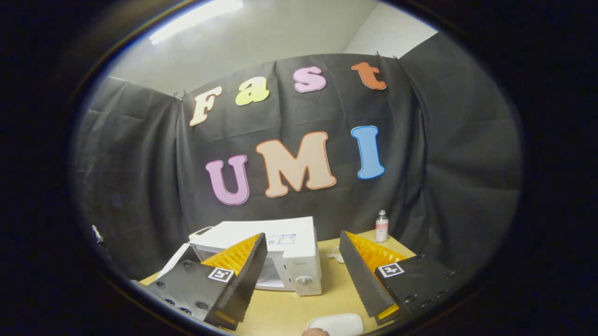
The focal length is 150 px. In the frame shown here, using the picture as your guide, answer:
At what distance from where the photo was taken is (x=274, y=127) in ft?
2.528

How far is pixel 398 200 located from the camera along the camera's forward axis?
75.3 cm

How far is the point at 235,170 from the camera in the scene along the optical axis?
2.567 ft

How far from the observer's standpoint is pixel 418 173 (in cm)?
72.7

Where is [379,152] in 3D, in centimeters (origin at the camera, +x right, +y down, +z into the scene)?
(43.5, -11.6, 74.0)

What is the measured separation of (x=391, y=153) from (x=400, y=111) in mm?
327

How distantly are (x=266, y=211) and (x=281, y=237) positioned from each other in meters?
0.391

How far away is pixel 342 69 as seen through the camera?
730 mm

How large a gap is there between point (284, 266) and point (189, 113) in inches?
45.86

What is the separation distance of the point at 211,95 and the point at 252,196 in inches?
32.84

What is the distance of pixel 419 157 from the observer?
0.718 meters

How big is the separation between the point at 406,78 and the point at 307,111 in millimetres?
854

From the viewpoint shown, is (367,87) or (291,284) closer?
(291,284)

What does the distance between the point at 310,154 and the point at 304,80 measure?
529 millimetres

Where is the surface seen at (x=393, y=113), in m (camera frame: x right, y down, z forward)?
(0.564, -0.398, 0.720)

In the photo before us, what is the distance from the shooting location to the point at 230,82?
78.6 cm

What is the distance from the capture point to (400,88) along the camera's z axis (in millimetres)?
693

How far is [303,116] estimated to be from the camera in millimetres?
758

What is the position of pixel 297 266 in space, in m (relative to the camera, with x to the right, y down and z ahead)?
(-0.007, 0.269, 0.301)

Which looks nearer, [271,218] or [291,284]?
[291,284]

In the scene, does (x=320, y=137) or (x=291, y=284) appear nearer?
(x=291, y=284)
